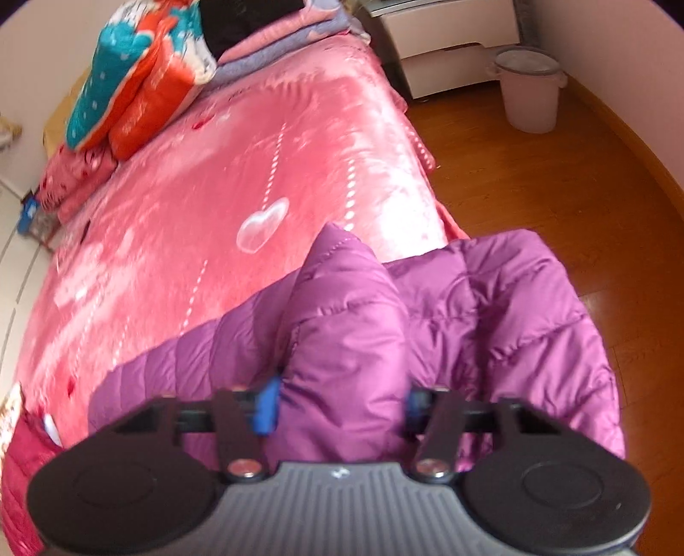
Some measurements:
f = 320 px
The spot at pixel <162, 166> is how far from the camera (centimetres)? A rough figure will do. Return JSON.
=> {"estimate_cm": 76}
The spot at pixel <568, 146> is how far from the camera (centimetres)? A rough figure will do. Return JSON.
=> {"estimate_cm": 75}
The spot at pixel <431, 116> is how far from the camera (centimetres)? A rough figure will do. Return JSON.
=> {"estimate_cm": 105}
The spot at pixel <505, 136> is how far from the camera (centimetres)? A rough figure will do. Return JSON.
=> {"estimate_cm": 87}
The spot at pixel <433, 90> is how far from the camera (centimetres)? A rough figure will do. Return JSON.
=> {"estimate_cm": 94}
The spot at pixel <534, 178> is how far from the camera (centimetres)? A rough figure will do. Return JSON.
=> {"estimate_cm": 77}
